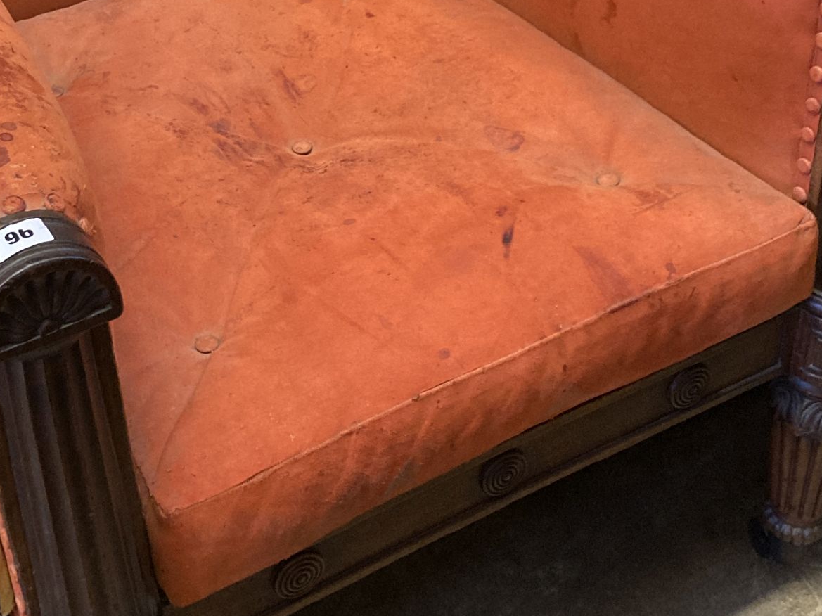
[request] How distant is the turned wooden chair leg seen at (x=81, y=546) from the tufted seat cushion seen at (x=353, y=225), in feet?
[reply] 1.1
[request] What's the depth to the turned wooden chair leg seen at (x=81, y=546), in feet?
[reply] 4.5
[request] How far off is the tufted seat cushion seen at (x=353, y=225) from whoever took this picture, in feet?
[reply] 5.2
